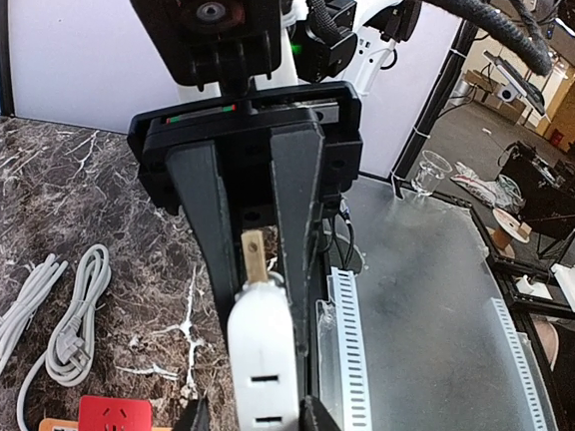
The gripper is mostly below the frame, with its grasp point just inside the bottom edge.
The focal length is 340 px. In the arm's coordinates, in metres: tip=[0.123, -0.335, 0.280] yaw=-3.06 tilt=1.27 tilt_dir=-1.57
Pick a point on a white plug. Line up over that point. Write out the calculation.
White plug: at (260, 324)
Spot straight below the gripper: (258, 413)
Gap right in the image ≈ -0.006 m
Gap up in the image ≈ 0.015 m
Image right, in the arm's axes = (cos(yaw), sin(yaw)) = (cos(-3.06), sin(-3.06)) = (-0.997, -0.082)
Image up, in the arm's axes = (-sin(yaw), cos(yaw)) = (0.082, -0.997)
Move = gap right × image right + gap up × image up = -0.006 × (-0.997, -0.082) + 0.015 × (0.082, -0.997) = (0.007, -0.014) m
Target = tip + move = (0.123, -0.335) + (0.007, -0.014) = (0.130, -0.349) m
Distance to move = √(0.007² + (-0.014)²) = 0.016 m
Lined up before moving (within 0.02 m)? 0.016 < 0.02, so yes
